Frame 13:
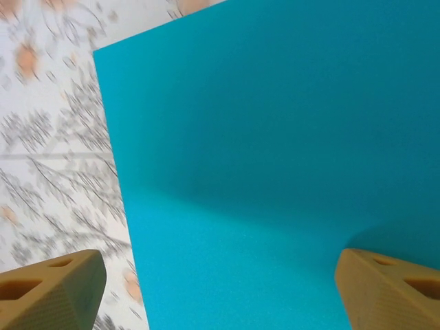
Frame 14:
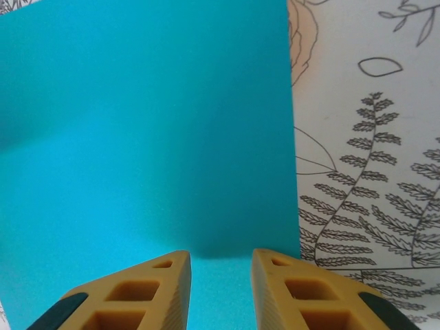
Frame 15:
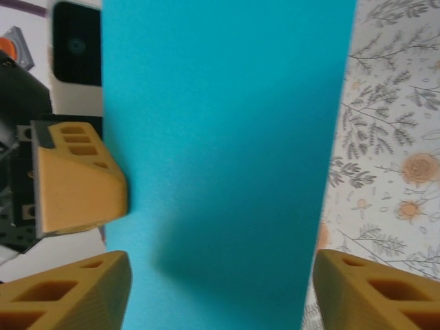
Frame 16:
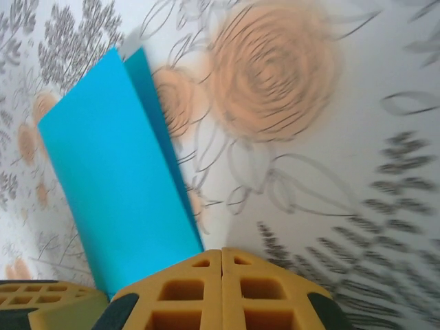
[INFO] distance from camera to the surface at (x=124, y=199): 13 cm.
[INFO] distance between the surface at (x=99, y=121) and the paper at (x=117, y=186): 3 cm.
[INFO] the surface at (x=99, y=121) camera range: 13 cm.
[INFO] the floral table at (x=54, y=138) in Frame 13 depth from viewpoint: 14 cm.
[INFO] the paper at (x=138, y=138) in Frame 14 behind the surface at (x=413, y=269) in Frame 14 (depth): 2 cm.
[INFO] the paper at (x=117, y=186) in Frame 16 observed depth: 13 cm.
